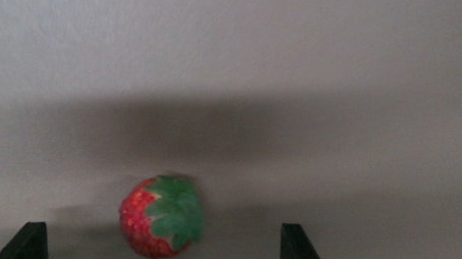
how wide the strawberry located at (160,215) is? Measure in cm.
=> 3.5cm
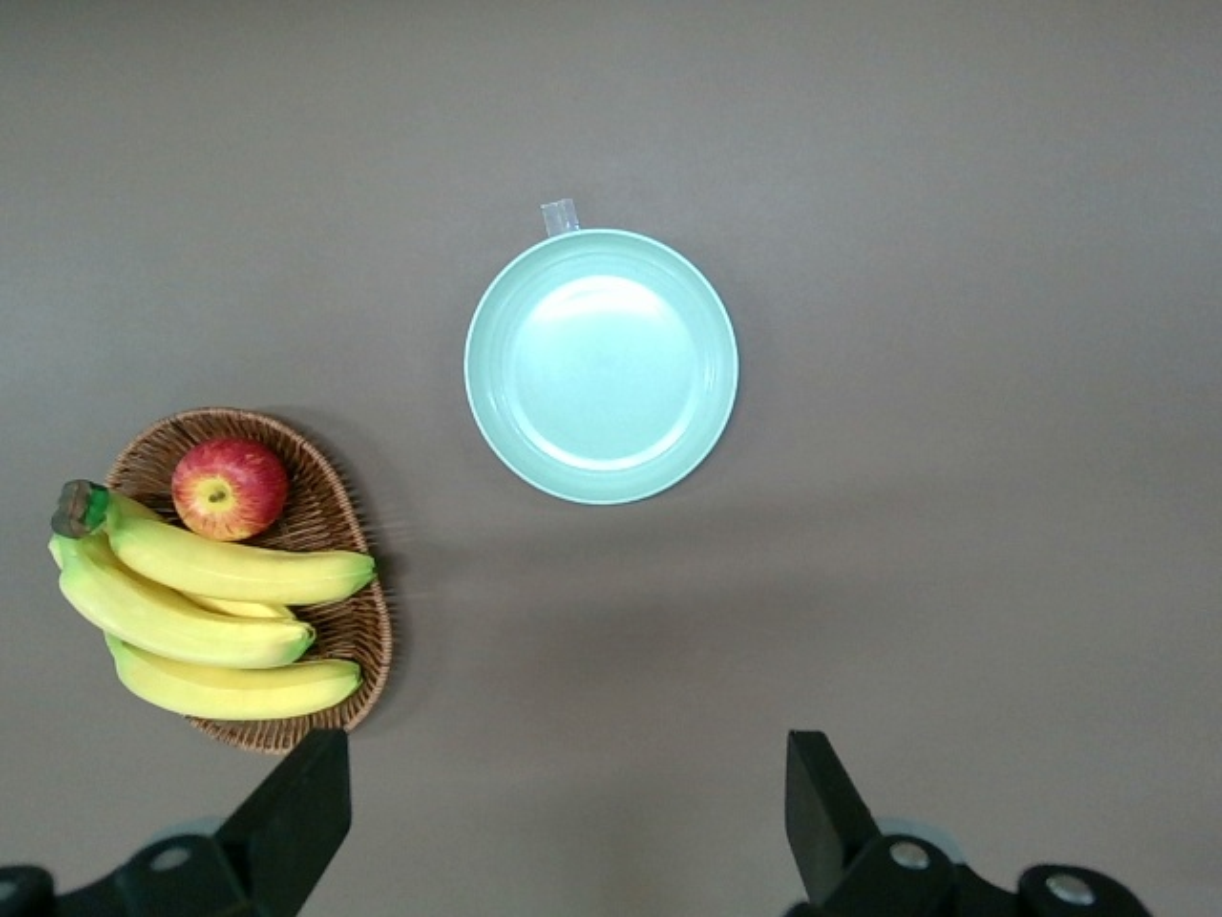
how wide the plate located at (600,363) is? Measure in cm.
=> 19.8cm
